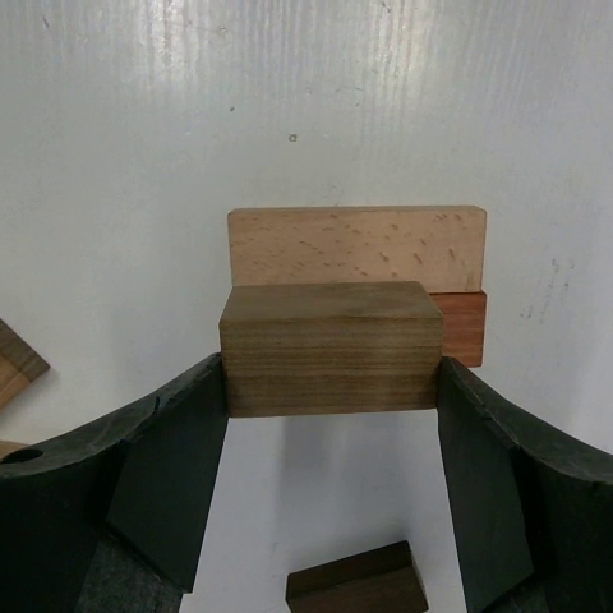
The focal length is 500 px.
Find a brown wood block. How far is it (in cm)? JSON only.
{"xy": [325, 348], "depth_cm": 13.3}
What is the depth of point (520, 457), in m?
0.076
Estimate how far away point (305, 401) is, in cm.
13.8
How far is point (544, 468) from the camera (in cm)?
6.7
